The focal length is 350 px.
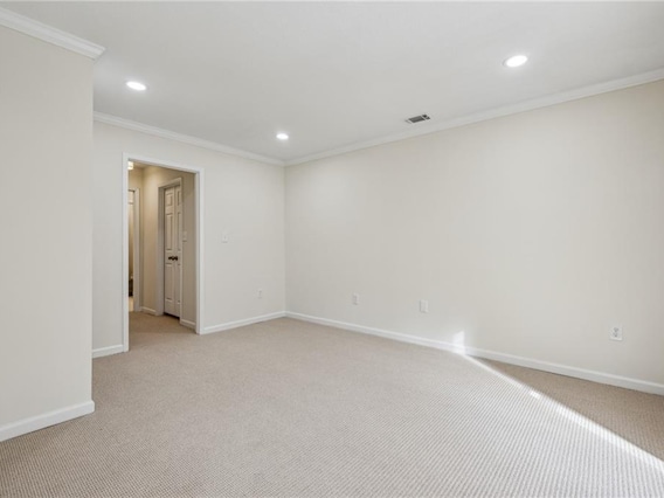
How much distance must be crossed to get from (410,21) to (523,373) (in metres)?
2.90

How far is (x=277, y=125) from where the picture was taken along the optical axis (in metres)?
3.92

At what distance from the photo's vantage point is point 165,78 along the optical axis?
287 cm

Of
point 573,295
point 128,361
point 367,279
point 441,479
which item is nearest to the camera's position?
point 441,479

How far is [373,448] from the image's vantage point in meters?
1.97

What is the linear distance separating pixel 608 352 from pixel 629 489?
1.48 m

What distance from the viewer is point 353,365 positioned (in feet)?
11.0

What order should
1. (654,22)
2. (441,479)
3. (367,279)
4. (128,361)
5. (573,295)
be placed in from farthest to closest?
(367,279) > (128,361) > (573,295) > (654,22) > (441,479)

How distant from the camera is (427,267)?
395 centimetres

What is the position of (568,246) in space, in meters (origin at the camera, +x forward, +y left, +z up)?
(2.96, -2.03, 0.03)

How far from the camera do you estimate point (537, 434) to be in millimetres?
2074

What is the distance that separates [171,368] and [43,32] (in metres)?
2.67

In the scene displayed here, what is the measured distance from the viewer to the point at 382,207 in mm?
4364

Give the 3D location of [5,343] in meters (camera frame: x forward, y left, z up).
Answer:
(2.13, 1.88, -0.54)

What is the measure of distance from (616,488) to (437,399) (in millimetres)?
1134

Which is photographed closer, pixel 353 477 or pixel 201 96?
pixel 353 477

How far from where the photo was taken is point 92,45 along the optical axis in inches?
94.4

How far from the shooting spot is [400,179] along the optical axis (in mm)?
4192

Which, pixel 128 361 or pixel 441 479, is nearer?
pixel 441 479

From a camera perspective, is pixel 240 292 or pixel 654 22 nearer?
pixel 654 22

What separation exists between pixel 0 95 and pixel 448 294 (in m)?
3.81

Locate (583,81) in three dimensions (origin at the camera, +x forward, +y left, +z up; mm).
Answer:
(2757, -2019, 1342)

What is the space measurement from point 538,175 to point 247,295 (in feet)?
12.7
